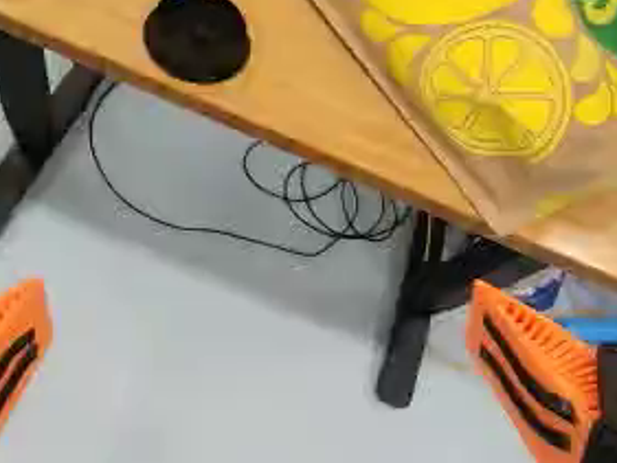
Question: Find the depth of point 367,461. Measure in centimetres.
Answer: 103.4cm

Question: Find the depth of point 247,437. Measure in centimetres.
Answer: 97.6cm

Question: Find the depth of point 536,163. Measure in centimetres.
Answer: 39.6cm

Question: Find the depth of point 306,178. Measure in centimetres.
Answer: 122.3cm

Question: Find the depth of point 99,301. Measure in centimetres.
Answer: 97.0cm

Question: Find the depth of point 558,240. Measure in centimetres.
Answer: 46.7cm

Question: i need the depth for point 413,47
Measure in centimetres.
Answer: 42.6cm

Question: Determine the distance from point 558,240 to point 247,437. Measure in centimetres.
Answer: 70.4cm

